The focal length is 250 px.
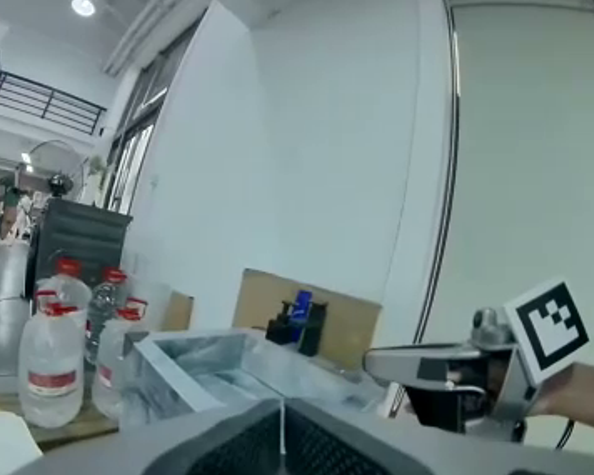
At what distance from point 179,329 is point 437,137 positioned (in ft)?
4.716

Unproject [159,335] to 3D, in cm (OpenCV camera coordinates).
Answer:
(-34.7, 24.1, 54.6)

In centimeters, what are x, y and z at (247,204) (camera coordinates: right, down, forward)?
(-22.8, -15.9, 116.7)

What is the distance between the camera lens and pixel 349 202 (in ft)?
2.874

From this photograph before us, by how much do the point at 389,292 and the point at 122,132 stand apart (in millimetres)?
5290

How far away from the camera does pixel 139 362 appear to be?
429 millimetres

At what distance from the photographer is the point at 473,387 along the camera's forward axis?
157 millimetres

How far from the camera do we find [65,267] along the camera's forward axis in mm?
929

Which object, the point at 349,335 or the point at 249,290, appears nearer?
the point at 349,335

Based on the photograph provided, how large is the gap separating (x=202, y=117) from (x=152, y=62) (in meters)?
4.745

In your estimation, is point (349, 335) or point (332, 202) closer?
point (349, 335)

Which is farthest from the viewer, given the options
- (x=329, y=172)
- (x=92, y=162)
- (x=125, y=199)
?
(x=125, y=199)

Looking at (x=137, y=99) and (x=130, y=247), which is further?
(x=137, y=99)

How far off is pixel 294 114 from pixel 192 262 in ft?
3.056

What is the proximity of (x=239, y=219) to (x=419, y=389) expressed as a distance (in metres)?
1.091

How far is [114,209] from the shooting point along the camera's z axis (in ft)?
11.074

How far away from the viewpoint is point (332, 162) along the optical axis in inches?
37.62

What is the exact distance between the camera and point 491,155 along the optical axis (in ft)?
2.524

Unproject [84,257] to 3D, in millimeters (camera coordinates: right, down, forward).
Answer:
(-1174, 74, 1127)

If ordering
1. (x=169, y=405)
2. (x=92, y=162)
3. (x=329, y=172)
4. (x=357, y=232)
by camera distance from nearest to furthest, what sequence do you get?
(x=169, y=405) < (x=357, y=232) < (x=329, y=172) < (x=92, y=162)

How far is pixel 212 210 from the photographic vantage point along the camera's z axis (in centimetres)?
132.5

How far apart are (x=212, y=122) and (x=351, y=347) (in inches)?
61.47

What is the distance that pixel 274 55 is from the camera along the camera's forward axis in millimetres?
1363
